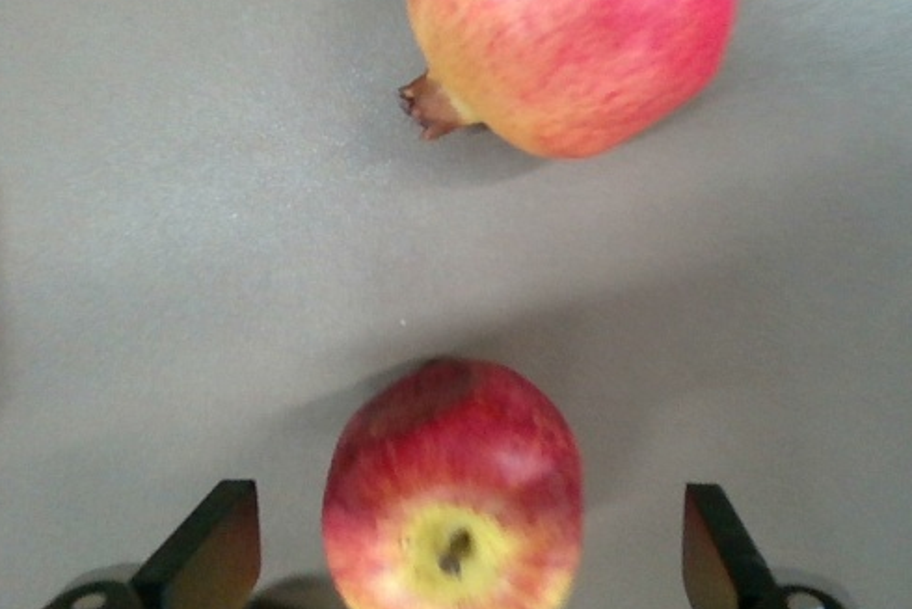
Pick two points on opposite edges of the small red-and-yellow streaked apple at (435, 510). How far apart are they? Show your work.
Real size ~ 6.3 cm
Edges: (322, 510), (581, 510)
Size in pixels = 581 - 322 = 259 px
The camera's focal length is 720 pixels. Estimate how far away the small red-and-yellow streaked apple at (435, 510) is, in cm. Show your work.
Depth = focal length * real size / size in pixels = 720 * 6.3 / 259 = 17.5 cm
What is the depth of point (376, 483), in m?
0.168
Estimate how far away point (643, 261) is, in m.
0.225
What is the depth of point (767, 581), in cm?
11.5
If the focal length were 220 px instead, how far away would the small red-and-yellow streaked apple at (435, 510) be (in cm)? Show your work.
Depth = focal length * real size / size in pixels = 220 * 6.3 / 259 = 5.4 cm
